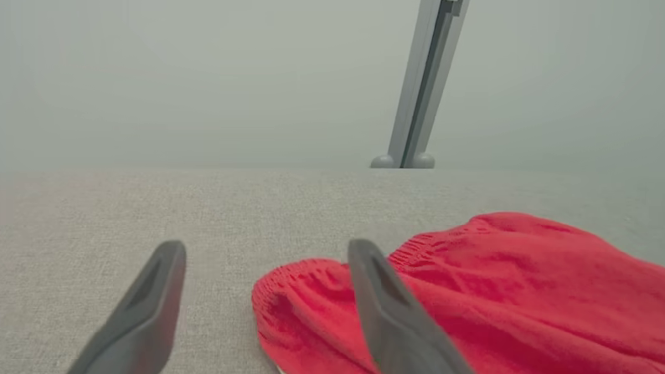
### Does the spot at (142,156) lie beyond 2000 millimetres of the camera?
No.

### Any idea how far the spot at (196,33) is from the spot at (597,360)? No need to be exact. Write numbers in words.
Five hundred ninety-two millimetres.

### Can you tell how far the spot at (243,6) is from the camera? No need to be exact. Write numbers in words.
Five hundred eighty-three millimetres.

